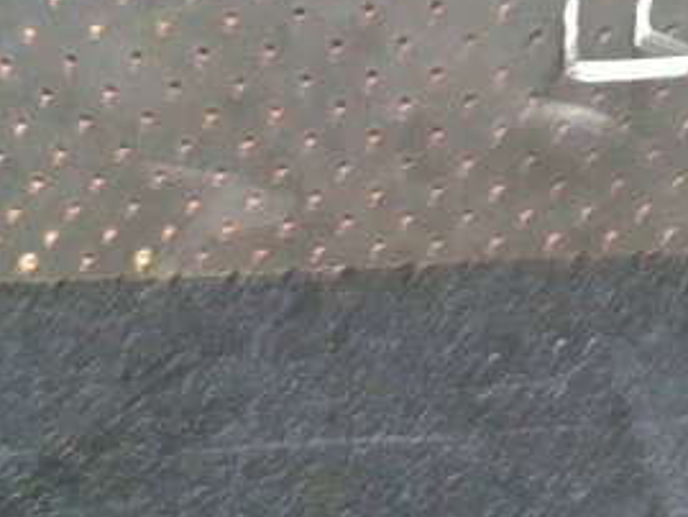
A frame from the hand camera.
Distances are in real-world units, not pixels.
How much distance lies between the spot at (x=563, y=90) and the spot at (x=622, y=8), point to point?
38 mm

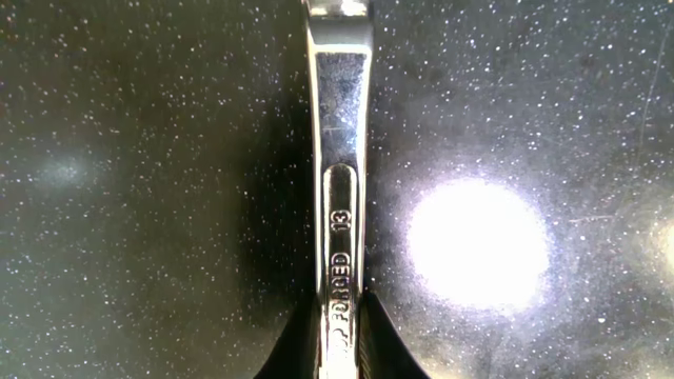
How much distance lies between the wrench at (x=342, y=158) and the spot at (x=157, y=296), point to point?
67 mm

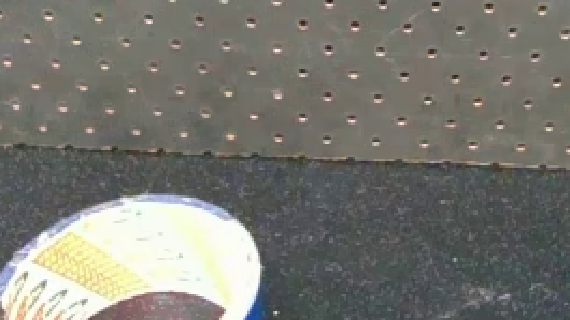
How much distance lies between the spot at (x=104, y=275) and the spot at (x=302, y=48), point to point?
141 mm

